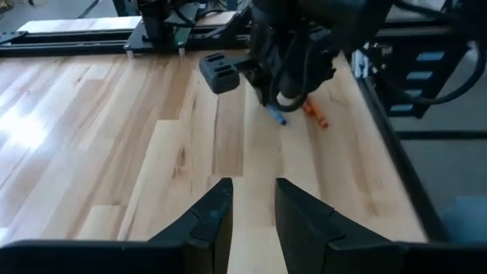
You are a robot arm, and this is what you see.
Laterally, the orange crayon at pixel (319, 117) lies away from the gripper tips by 11.3 centimeters to the right.
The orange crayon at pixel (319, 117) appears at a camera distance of 37.1 centimeters.
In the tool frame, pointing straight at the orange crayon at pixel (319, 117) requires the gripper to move down.
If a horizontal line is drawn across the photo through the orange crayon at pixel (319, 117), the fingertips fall below it.
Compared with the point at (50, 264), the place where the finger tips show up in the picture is higher.
